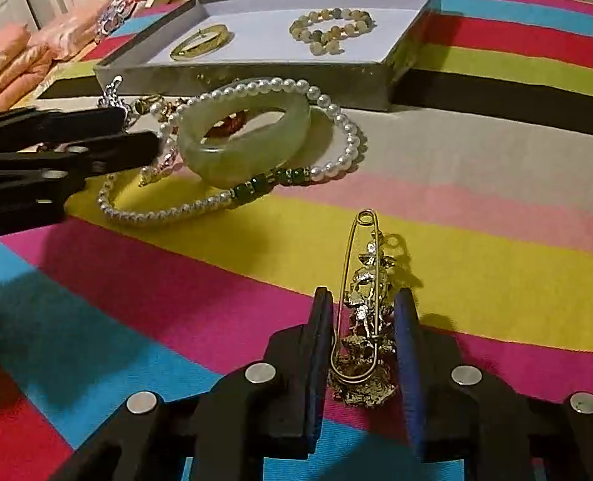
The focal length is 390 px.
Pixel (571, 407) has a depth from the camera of 57 mm.
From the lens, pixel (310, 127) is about 217 mm away.
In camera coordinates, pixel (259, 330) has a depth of 149 mm.
